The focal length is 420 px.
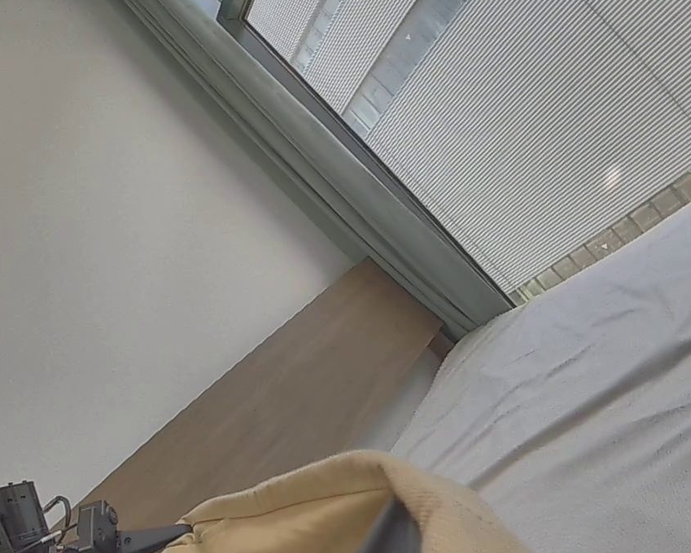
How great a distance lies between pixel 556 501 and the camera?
47.8 centimetres

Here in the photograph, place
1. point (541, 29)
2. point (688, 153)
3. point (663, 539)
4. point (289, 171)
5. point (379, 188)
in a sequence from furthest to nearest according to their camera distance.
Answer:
1. point (289, 171)
2. point (379, 188)
3. point (541, 29)
4. point (688, 153)
5. point (663, 539)

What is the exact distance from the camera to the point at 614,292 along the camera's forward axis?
81.1cm

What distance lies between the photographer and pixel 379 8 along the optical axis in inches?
49.45

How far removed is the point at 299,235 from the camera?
1637 millimetres

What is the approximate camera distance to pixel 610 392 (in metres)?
0.556

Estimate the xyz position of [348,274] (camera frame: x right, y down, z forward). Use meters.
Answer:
(0.010, -0.008, 1.537)

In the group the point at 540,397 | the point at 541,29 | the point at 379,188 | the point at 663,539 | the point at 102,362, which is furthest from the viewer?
the point at 379,188

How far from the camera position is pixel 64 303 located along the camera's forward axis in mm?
1150

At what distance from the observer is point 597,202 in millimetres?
1101

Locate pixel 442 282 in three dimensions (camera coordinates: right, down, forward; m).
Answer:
(0.334, 0.021, 1.439)

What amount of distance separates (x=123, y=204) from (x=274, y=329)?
668 mm

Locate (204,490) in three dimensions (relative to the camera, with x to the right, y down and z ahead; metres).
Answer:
(-0.366, 0.527, 0.993)

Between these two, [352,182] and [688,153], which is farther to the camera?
[352,182]

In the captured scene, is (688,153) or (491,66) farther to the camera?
(491,66)

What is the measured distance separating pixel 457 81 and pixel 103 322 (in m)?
1.280

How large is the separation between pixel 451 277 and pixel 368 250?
1.084ft

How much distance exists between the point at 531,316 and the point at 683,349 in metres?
0.661

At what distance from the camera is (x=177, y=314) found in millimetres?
1279

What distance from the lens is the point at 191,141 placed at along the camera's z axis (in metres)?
1.635

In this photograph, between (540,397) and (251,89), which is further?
(251,89)

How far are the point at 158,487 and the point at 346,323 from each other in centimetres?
74.9

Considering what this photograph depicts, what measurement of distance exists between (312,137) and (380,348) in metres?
0.767
